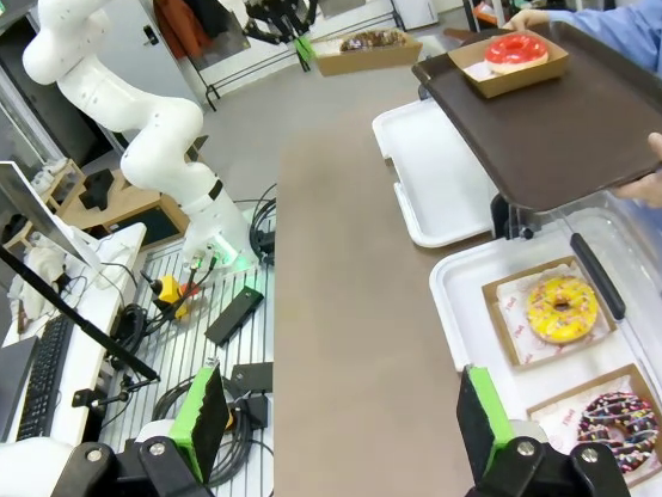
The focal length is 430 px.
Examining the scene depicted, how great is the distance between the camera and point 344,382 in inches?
22.29

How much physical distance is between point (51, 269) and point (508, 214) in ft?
4.000

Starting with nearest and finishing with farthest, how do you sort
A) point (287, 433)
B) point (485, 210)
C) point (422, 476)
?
point (422, 476), point (287, 433), point (485, 210)

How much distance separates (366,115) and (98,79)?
0.637 metres

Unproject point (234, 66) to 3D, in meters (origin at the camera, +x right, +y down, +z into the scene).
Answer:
(-0.958, -1.837, 4.018)

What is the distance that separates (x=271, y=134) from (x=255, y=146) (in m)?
0.159

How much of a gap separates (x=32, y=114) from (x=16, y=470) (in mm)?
3566

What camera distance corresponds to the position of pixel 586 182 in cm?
38.6

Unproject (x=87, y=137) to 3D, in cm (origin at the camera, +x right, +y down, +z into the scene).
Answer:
(-256.9, -118.0, 398.0)

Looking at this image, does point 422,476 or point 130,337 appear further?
point 130,337

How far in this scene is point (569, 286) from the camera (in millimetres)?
489

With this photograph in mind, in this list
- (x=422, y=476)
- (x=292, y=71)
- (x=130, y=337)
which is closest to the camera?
(x=422, y=476)

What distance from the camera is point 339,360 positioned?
0.594 metres

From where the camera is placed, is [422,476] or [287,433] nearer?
[422,476]

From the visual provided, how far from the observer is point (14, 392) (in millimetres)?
901

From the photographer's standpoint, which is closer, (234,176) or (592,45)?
(592,45)

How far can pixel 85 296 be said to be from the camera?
3.554 ft

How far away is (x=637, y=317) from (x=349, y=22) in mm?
4123

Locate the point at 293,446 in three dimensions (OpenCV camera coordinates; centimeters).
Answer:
(-4.8, 25.9, 52.4)

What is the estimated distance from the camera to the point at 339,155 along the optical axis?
960 mm

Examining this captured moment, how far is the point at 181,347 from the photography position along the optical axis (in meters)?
0.927

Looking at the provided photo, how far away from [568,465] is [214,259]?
1.005m

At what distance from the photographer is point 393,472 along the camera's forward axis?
455 millimetres
